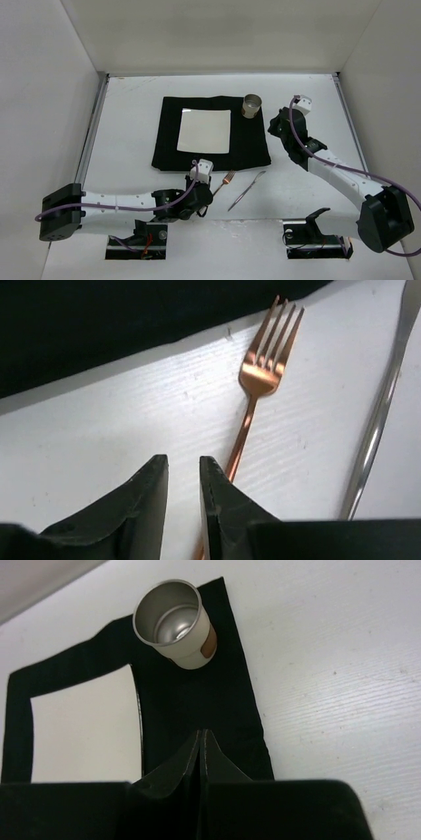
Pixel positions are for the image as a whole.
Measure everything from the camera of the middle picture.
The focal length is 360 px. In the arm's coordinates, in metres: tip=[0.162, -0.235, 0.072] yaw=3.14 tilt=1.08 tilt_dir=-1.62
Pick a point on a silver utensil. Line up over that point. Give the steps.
Silver utensil: pixel (385, 406)
Spot straight below the gripper: (182, 471)
Gap right in the picture ≈ 0.133 m
Gap up in the picture ≈ 0.042 m
Picture right, in the arm's axes = (cos(yaw), sin(yaw)) = (cos(3.14), sin(3.14)) = (-1.000, 0.002)
Picture up, in the arm's axes = (-sin(yaw), cos(yaw)) = (-0.002, -1.000)
Move = gap right × picture right + gap up × picture up = 0.133 × (-1.000, 0.002) + 0.042 × (-0.002, -1.000) = (-0.133, -0.042) m
New position = tip + move = (0.162, -0.235) + (-0.133, -0.042) = (0.029, -0.277) m
Distance to move = √((-0.133)² + (-0.042)²) = 0.139 m
Already lined up (within 0.02 m)? 0.139 ≥ 0.02, so no
